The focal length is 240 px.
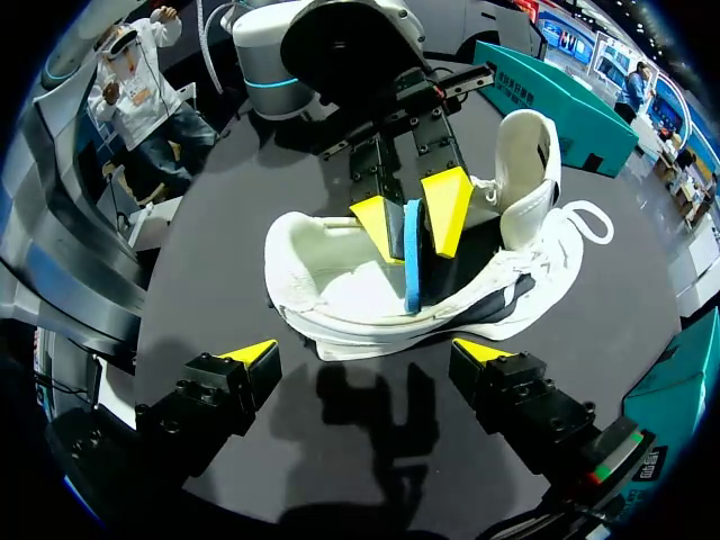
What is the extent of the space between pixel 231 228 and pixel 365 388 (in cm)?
23.7

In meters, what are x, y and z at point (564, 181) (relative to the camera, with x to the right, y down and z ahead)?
(0.336, -0.130, 0.282)

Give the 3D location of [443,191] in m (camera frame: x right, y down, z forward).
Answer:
(0.035, -0.030, 0.099)

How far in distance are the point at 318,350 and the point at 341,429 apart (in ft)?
0.232

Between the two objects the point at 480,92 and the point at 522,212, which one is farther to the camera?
the point at 480,92

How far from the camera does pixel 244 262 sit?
0.779ft

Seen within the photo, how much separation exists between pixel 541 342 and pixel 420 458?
0.155m

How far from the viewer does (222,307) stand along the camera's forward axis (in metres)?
0.213

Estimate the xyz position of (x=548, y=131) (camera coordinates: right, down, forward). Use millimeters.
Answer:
(83, -58, 72)

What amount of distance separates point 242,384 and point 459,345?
91mm

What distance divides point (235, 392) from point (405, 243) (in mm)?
98

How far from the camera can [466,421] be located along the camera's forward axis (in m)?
0.152

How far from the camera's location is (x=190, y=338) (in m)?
0.196

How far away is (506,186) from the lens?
0.407 ft

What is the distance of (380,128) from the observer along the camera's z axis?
133 mm

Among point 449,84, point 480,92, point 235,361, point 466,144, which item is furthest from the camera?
point 480,92

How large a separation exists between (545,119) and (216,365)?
6.72 inches

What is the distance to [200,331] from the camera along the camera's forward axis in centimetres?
20.0

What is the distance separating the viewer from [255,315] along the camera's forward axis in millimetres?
208

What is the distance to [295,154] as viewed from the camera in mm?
324

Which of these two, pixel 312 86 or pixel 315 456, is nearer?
pixel 312 86

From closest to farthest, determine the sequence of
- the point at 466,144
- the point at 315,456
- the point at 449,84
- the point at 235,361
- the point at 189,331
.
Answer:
the point at 235,361 → the point at 449,84 → the point at 315,456 → the point at 189,331 → the point at 466,144

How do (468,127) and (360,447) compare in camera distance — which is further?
(468,127)
